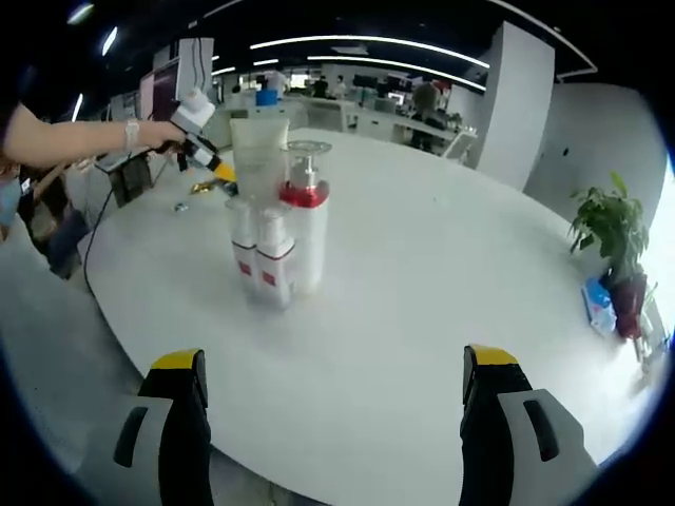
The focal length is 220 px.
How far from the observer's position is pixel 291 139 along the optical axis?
843mm

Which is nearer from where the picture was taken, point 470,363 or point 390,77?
point 470,363

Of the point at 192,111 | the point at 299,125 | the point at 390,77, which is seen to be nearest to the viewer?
the point at 192,111

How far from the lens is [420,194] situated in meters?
0.520

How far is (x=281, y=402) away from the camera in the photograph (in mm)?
163

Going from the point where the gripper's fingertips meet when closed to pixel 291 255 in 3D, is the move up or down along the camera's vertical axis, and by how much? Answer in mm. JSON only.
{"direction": "up", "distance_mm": 54}

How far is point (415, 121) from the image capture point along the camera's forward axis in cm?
247.1

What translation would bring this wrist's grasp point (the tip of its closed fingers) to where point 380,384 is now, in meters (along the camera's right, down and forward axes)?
(0.032, 0.067, 0.056)

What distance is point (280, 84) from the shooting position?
3467mm

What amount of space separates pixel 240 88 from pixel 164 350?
5496 millimetres

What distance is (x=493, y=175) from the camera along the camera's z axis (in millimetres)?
2038

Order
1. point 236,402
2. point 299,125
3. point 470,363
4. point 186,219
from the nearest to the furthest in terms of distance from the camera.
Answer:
point 470,363, point 236,402, point 186,219, point 299,125

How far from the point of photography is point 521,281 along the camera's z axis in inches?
12.08

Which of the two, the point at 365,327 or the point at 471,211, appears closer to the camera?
the point at 365,327

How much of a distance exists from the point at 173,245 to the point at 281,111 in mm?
2565

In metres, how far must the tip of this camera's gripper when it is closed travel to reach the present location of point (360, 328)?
0.108

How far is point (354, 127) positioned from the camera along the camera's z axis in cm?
211.0

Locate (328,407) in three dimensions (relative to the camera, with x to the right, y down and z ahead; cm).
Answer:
(-0.5, 13.4, 16.4)

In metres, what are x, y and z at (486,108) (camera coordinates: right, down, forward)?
(1.822, -1.749, 1.771)

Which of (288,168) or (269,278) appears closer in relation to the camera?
(288,168)

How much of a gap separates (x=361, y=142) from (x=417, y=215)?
0.610 metres

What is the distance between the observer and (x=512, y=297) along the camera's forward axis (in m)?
0.276

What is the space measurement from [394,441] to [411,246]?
0.286 meters

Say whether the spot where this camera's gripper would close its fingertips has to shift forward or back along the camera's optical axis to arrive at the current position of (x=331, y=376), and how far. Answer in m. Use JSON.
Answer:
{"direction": "forward", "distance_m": 0.060}

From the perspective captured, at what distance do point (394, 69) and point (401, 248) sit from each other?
522.9 centimetres

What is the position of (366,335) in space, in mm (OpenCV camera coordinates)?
(34, 86, 225)

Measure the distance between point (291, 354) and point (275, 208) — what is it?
13.8 centimetres
